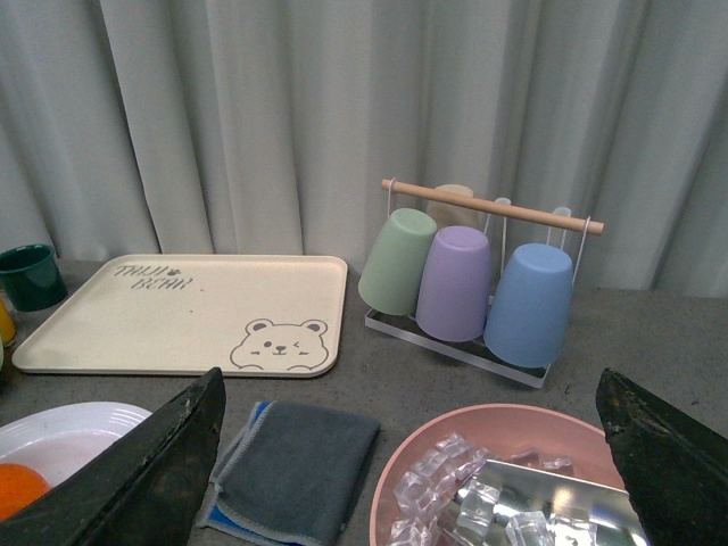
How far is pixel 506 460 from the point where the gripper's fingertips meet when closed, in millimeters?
276

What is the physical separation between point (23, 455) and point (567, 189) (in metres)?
0.671

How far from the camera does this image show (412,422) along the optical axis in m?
0.449

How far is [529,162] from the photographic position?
2.102 ft

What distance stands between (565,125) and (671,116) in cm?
12.7

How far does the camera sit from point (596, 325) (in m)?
0.590

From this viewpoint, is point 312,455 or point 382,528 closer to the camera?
point 382,528

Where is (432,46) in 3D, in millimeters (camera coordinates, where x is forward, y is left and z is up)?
(566, -86, 292)

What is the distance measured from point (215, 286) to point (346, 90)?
0.330 meters

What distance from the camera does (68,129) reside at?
60.9cm

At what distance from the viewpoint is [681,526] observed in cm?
7.7

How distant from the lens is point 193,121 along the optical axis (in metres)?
0.621

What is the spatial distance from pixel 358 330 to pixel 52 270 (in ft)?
1.440

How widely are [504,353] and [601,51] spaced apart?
0.373m

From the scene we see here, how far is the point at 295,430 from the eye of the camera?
41.6 cm

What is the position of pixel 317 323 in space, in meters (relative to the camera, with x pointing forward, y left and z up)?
(0.585, 0.060, -0.058)

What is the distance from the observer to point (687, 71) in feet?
1.762

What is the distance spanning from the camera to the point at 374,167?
0.610 m

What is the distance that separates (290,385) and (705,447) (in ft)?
1.481

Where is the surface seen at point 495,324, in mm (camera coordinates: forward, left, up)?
(448, -130, -46)

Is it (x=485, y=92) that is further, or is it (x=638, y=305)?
(x=638, y=305)

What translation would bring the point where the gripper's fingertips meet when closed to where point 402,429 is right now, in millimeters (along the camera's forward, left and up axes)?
(341, -29, -125)

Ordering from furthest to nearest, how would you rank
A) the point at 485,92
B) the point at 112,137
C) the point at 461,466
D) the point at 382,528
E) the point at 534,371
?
the point at 112,137, the point at 485,92, the point at 534,371, the point at 461,466, the point at 382,528

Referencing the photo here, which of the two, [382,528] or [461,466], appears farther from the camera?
[461,466]

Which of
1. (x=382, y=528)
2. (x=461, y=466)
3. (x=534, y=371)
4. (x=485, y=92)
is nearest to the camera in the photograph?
(x=382, y=528)

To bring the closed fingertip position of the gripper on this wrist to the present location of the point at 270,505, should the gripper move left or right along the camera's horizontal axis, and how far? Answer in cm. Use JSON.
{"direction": "left", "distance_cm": 8.2}

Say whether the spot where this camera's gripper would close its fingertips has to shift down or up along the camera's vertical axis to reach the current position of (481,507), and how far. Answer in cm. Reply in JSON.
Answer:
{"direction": "down", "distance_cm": 12.4}
